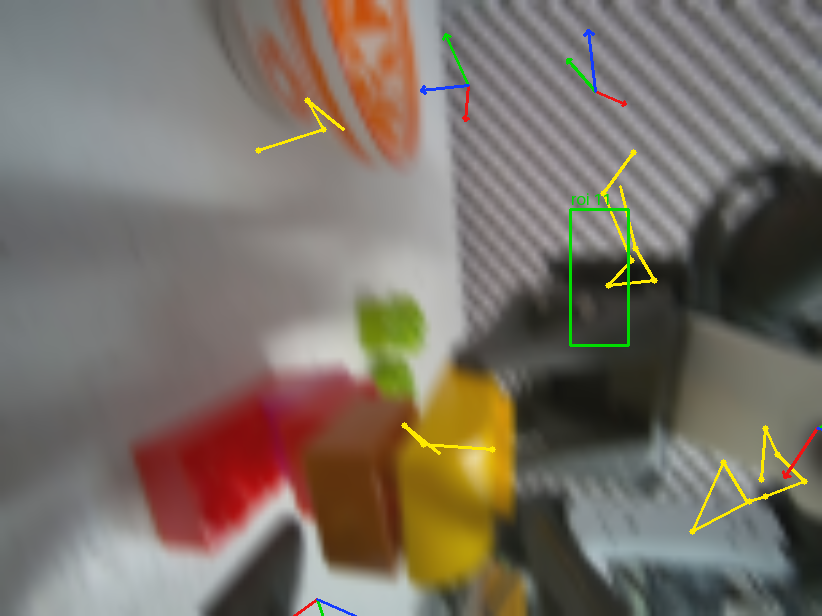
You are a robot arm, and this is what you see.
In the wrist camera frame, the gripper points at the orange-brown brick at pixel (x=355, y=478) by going up.
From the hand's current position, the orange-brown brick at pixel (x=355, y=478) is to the left.
